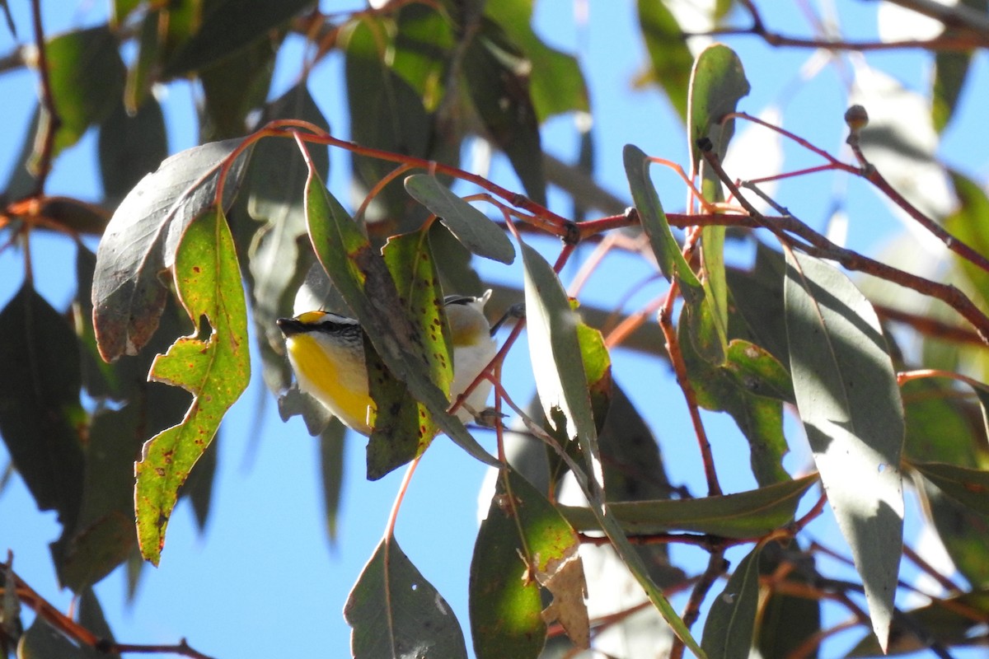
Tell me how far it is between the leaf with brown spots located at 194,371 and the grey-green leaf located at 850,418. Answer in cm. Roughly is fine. It comes to 20 cm.
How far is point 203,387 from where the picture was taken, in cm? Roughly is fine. Depth: 47 cm.
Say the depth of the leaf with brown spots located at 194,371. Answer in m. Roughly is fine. 0.47 m, roughly.
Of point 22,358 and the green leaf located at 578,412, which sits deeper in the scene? It would be point 22,358.
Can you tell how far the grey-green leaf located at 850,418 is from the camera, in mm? About 486 mm from the camera.
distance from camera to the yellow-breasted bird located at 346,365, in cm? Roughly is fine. Roughly 59 cm from the viewpoint.
